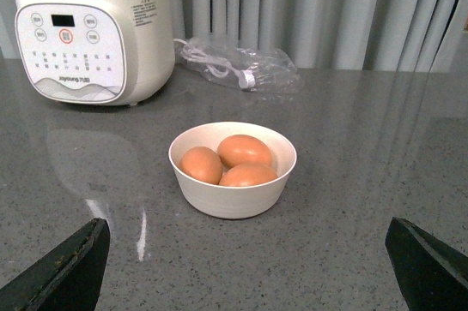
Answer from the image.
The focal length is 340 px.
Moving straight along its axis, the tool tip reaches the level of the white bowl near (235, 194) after 5.9 in.
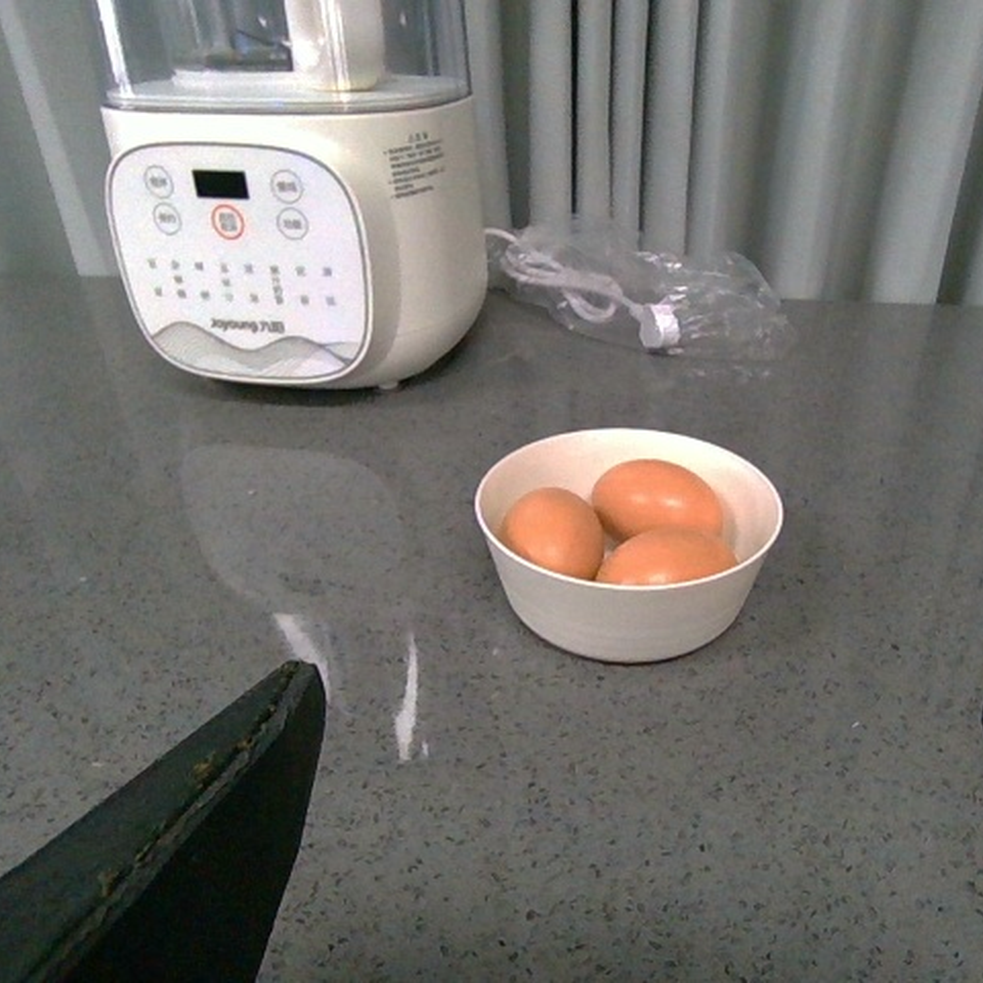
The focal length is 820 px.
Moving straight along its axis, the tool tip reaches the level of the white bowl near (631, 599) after 5.8 in.
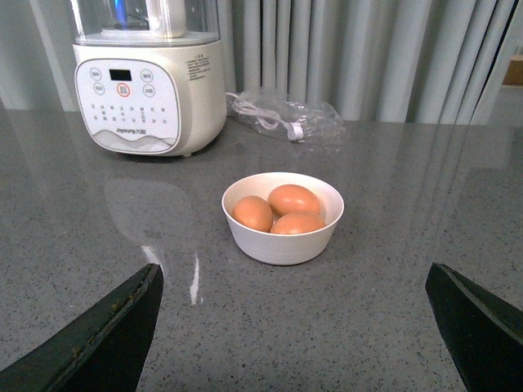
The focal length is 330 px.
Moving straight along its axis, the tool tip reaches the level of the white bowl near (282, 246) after 5.9 in.
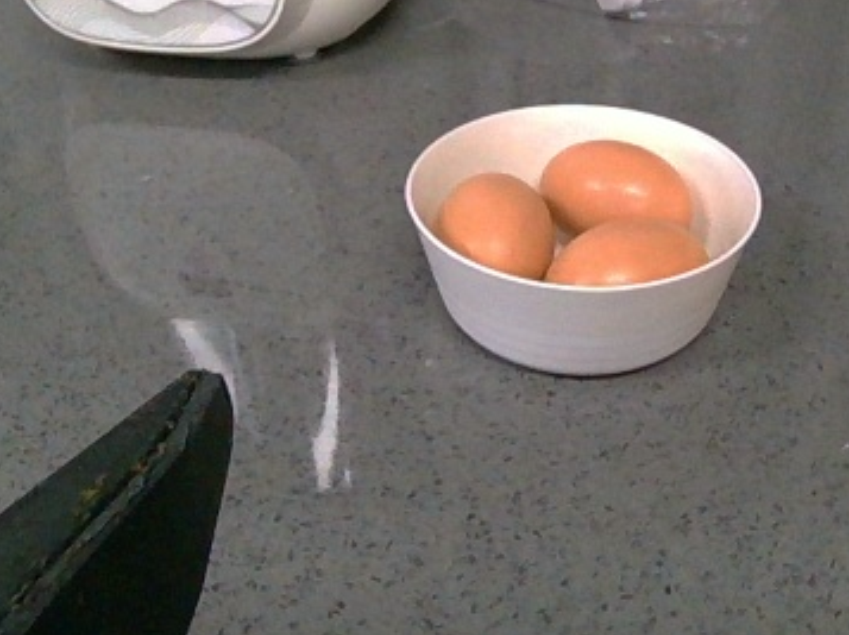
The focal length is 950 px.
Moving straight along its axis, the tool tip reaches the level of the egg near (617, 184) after 8.7 in.
